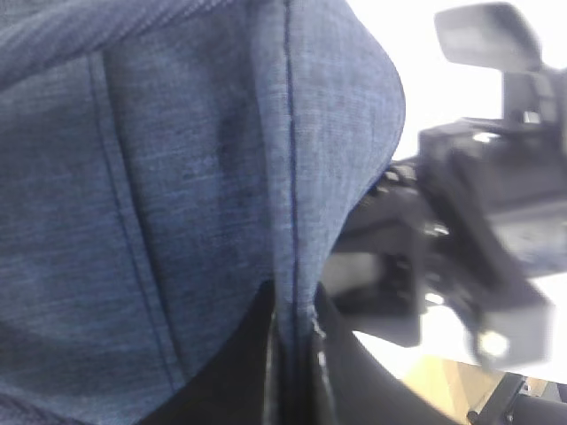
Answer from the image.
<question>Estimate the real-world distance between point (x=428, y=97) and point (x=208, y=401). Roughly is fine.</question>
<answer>approx. 527 mm</answer>
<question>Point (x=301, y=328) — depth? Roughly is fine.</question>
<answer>approx. 99 mm</answer>
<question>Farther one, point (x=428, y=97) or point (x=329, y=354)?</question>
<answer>point (x=428, y=97)</answer>
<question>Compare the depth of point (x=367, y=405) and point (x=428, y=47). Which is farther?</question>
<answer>point (x=428, y=47)</answer>
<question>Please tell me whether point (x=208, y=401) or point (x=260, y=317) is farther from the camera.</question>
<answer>point (x=260, y=317)</answer>
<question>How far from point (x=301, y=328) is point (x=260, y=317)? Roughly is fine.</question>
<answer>approx. 11 mm</answer>
